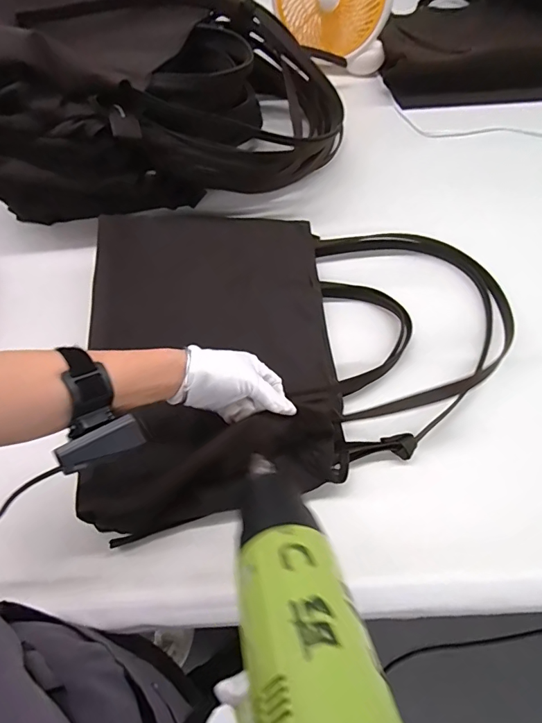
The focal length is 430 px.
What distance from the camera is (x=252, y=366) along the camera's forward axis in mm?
451

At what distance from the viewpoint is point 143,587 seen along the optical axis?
442 millimetres

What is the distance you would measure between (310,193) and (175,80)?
0.813 feet

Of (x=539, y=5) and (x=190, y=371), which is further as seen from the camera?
(x=539, y=5)

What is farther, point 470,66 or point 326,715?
point 470,66

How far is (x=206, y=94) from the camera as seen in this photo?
567 millimetres

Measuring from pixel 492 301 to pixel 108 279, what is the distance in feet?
1.607

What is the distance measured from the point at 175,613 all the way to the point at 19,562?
0.576 ft

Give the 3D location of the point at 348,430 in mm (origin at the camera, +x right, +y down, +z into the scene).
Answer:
(92, 81, 507)

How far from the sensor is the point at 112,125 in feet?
1.676

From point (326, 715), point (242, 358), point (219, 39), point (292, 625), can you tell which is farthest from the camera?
point (219, 39)

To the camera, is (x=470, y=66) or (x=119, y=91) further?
(x=470, y=66)

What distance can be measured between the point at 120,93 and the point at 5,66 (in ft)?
0.418

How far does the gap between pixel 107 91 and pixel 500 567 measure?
0.673 m

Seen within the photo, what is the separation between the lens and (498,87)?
2.476 feet

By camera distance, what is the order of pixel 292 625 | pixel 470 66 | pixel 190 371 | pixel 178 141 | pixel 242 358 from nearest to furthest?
pixel 292 625 < pixel 190 371 < pixel 242 358 < pixel 178 141 < pixel 470 66

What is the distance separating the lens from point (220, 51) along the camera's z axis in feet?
2.181

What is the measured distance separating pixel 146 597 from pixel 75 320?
0.434 meters

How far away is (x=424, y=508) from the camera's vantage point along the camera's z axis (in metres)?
0.470

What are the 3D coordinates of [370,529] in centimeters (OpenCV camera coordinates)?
(10.7, 18.0, 46.2)

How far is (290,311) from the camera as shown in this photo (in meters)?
0.564

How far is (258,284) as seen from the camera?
1.918 ft

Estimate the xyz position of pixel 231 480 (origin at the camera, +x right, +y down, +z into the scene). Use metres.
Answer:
(-0.041, 0.125, 0.451)
